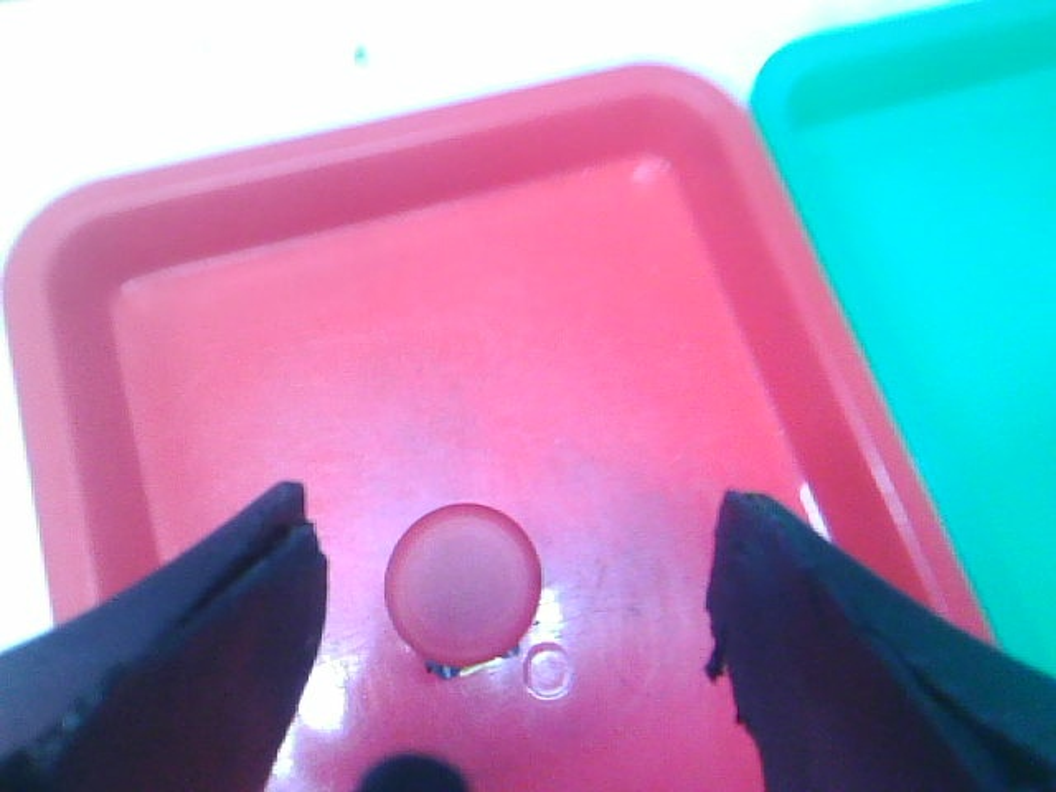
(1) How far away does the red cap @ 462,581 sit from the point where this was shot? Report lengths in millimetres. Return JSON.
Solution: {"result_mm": 193}
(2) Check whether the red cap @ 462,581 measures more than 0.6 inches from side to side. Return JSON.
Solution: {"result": true}
